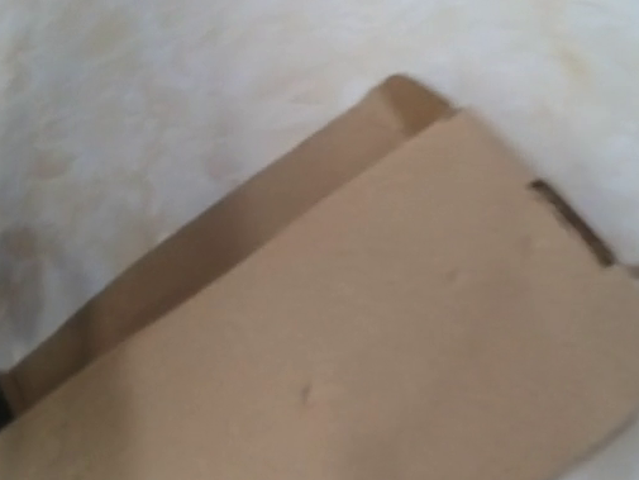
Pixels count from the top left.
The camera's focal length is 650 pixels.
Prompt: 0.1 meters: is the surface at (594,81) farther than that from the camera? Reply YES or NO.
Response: YES.

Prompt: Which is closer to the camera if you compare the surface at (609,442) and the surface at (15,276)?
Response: The surface at (609,442).

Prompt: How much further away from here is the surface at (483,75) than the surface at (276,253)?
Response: About 0.067 meters.

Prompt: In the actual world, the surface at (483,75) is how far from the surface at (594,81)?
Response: About 0.042 meters.

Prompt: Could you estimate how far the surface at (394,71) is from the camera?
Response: About 0.249 meters.

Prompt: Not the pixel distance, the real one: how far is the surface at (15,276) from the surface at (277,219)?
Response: About 0.116 meters.

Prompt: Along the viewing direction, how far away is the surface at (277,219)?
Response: About 0.231 meters.

